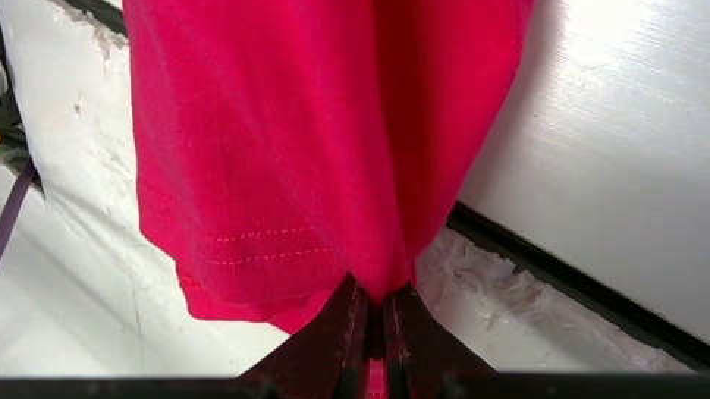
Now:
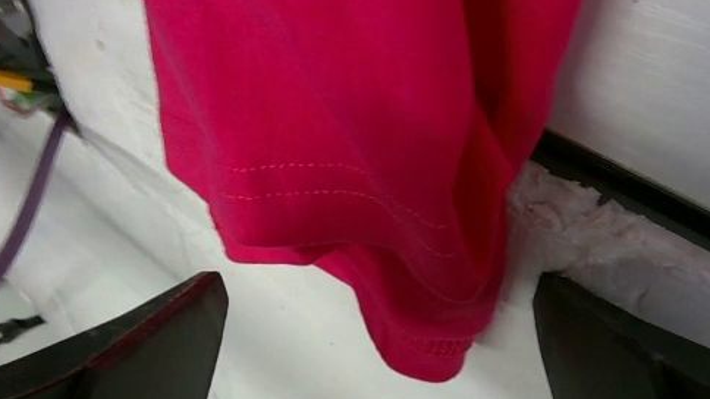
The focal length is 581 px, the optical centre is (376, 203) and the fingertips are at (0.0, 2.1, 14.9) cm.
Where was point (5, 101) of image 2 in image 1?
out of view
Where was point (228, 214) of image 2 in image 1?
[211, 277]
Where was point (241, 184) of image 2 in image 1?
[223, 251]
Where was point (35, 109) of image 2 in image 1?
out of view
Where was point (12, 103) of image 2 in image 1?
out of view
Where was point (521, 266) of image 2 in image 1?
[451, 323]
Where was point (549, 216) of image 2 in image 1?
[473, 281]
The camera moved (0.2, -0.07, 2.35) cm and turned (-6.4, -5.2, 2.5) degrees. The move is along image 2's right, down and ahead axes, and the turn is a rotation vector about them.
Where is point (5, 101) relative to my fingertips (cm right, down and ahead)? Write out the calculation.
Match in image 1: out of view, so can't triangulate
Depth ~ 28.7 cm
Right of the camera ~ -18.6 cm
Down from the camera ~ -5.1 cm
From the fingertips = (right, down, depth) - fingertips = (-18.6, -5.1, 28.7) - (0.0, 2.1, 14.9) = (-18.6, -7.2, 13.8) cm
Between the fingers? no
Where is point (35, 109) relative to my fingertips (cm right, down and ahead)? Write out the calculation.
Match in image 1: out of view, so can't triangulate
Depth ~ 28.7 cm
Right of the camera ~ -17.0 cm
Down from the camera ~ -4.7 cm
From the fingertips = (right, down, depth) - fingertips = (-17.0, -4.7, 28.7) - (0.0, 2.1, 14.9) = (-17.0, -6.8, 13.8) cm
Between the fingers? no
